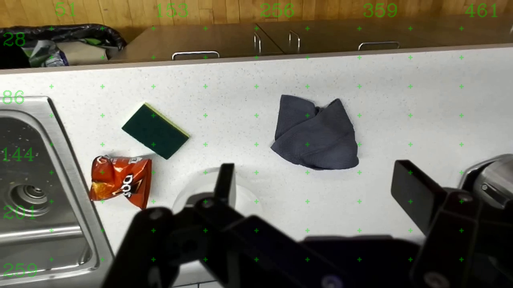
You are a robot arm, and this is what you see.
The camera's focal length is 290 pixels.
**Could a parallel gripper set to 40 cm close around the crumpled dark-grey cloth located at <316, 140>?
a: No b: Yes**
b

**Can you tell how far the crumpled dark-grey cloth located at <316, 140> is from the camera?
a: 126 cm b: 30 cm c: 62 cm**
c

